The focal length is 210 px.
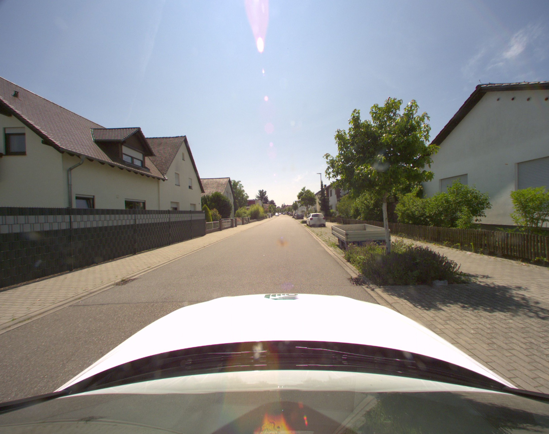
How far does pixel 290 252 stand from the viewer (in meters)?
8.11

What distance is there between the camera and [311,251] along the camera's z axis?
8429 millimetres

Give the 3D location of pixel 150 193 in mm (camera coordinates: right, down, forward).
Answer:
(-9298, -1609, 14941)

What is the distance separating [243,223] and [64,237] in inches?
945

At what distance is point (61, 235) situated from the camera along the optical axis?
5821mm

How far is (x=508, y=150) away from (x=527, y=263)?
574 cm

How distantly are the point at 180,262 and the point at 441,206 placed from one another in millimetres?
10910

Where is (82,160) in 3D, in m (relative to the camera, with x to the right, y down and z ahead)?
(-8.53, -2.39, 8.95)

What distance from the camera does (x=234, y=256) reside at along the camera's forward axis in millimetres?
7543

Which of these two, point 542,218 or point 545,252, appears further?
point 542,218

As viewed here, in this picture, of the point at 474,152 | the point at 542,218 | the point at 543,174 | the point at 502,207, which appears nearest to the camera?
the point at 542,218

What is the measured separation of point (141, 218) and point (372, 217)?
590 inches

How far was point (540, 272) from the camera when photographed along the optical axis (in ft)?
15.1

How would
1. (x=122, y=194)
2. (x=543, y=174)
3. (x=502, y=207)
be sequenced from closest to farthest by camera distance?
1. (x=543, y=174)
2. (x=502, y=207)
3. (x=122, y=194)

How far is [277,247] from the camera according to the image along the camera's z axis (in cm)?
920

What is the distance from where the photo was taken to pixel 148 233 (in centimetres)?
938

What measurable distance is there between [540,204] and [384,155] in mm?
5154

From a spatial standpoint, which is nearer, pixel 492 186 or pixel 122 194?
pixel 492 186

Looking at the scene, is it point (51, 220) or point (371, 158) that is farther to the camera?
point (51, 220)

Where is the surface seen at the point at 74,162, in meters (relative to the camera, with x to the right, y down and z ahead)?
(-9.30, -2.40, 9.39)

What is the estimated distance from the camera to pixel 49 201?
8.87m

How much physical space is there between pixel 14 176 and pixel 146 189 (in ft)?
19.6

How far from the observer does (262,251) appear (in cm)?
845
